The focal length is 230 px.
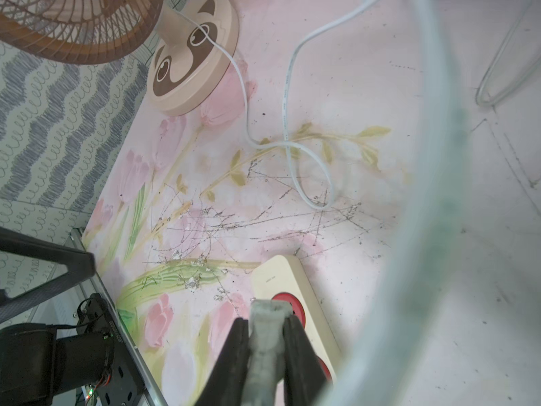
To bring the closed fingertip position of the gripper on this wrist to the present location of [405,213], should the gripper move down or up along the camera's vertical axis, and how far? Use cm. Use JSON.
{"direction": "up", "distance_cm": 4.1}

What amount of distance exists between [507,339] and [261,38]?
0.40m

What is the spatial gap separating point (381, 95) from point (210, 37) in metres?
0.28

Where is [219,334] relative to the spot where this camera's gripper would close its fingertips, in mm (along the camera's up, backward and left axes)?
(-93, -169, 57)

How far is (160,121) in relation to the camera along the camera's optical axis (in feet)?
1.41

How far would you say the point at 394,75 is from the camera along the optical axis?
0.23 m

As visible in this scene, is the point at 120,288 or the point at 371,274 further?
the point at 120,288

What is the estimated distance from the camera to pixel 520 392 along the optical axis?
149 mm

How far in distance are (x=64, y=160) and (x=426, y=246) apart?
0.64 m

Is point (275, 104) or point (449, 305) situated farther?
point (275, 104)

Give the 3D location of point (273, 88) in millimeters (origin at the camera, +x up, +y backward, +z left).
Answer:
(145, -304, -4)

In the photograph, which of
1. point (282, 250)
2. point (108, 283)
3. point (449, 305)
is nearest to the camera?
point (449, 305)

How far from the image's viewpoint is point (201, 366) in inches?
10.56

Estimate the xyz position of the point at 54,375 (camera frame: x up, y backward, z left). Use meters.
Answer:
(-0.202, -0.281, 0.272)

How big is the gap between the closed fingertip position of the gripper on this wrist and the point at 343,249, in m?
0.14

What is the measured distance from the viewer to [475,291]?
16.8 centimetres

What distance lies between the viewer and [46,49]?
27.1cm

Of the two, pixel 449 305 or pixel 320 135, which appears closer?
pixel 449 305

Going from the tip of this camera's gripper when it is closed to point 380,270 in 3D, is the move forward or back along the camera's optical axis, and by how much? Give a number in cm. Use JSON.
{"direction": "forward", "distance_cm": 10.3}

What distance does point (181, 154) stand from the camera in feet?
1.23

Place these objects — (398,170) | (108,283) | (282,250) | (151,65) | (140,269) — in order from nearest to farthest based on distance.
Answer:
(398,170) → (282,250) → (140,269) → (108,283) → (151,65)

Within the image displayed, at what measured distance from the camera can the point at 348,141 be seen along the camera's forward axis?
23.7 centimetres

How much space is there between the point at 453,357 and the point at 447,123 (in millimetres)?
170

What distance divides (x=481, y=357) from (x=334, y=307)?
0.10 metres

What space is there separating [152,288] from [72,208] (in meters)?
0.34

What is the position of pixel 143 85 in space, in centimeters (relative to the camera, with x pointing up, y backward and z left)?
(25.9, -52.2, 30.1)

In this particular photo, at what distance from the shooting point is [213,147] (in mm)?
339
